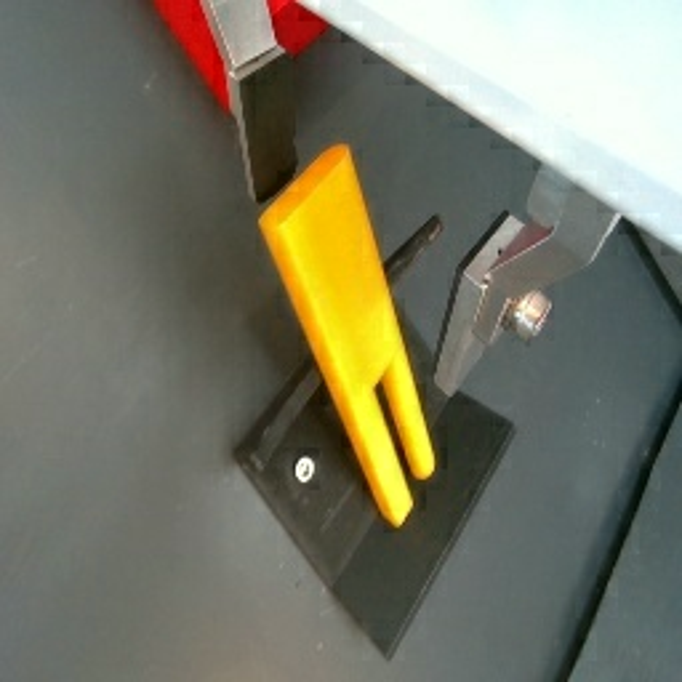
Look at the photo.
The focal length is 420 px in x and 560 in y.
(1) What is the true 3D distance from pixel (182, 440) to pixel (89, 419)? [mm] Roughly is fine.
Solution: 45 millimetres
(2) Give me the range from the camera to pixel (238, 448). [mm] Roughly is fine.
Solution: 218 millimetres
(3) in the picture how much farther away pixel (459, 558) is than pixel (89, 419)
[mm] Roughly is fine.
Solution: 55 millimetres
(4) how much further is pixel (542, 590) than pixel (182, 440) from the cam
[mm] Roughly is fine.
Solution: 58 millimetres
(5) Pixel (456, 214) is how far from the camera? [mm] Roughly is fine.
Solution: 294 millimetres
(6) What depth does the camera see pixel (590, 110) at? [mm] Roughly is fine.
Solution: 60 millimetres
